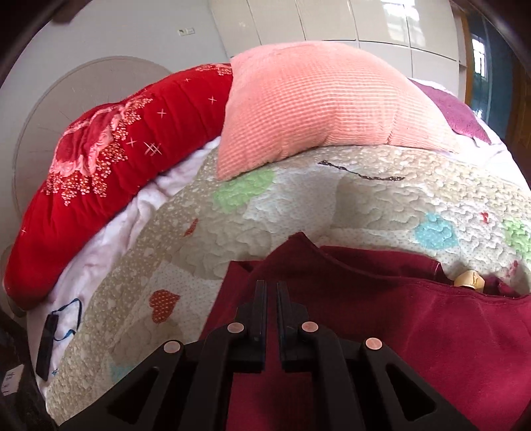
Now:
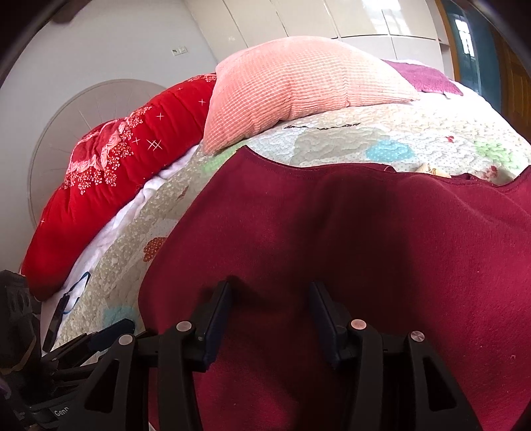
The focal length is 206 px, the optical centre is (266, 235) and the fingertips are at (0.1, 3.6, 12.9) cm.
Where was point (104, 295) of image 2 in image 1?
[107, 347]
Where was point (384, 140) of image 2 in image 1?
[431, 213]
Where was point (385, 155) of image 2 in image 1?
[432, 239]
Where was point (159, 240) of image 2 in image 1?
[169, 296]
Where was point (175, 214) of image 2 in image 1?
[185, 261]
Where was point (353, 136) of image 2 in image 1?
[400, 200]
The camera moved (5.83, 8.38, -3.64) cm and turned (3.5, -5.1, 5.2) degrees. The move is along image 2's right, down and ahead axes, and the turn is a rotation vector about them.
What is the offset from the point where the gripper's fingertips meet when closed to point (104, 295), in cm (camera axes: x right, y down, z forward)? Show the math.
Same point in image 1: (107, 347)
Lens distortion: too large to triangulate
Depth by eye ≈ 21.5 cm
Right of the camera ≈ -23.1 cm
Down from the camera ≈ 8.5 cm
From the fingertips = (right, down, depth) - fingertips = (-23.1, 8.5, 21.5) - (0.1, 3.6, 12.9) = (-23.2, 4.9, 8.6) cm
Between the fingers? no
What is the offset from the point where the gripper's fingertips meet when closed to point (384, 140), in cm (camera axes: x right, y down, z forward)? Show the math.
Same point in image 1: (431, 213)
Lens distortion: too large to triangulate
Depth by eye ≈ 20.0 cm
Right of the camera ≈ 14.4 cm
Down from the camera ≈ -11.6 cm
From the fingertips = (right, down, depth) - fingertips = (14.4, -11.6, 20.0) - (0.1, 3.6, 12.9) = (14.3, -15.2, 7.1) cm
Between the fingers? no
